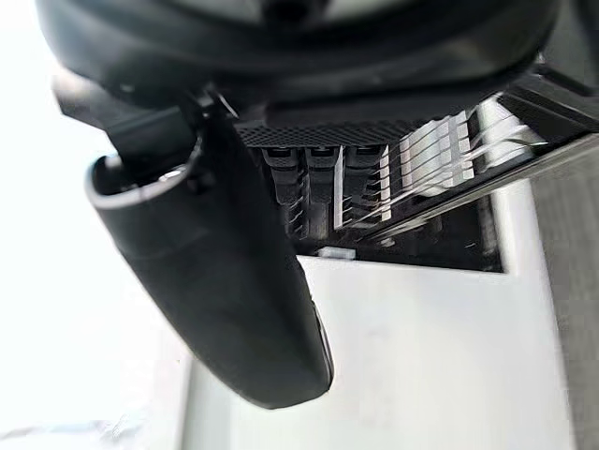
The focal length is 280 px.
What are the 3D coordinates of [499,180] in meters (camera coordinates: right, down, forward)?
(0.208, -0.051, 0.298)

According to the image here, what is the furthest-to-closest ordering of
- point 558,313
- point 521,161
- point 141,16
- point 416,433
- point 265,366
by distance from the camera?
point 558,313 > point 416,433 > point 521,161 > point 265,366 > point 141,16

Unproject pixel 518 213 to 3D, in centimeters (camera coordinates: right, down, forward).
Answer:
(54.1, -3.8, 70.4)

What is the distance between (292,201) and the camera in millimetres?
174

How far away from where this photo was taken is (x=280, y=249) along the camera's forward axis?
61 millimetres

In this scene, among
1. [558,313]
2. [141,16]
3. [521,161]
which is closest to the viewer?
[141,16]

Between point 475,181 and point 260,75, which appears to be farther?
point 475,181

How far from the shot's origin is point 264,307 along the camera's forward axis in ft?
0.19

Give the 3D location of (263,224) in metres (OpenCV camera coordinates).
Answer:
(-0.008, -0.001, 0.056)

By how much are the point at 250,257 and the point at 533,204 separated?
2.993 feet

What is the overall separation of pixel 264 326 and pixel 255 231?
22mm

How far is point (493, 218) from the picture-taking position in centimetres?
66.9

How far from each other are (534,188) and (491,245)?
0.22 m

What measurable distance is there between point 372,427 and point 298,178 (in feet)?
1.43

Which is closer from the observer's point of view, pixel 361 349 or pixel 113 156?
pixel 113 156

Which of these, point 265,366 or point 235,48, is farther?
point 265,366

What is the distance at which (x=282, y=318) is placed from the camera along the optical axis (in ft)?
0.21

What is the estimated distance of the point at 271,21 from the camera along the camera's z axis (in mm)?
39

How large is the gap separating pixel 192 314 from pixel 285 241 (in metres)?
0.03

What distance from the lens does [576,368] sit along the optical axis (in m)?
0.57

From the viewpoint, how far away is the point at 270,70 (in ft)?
0.15

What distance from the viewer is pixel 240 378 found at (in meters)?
0.07

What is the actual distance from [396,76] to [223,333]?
60mm
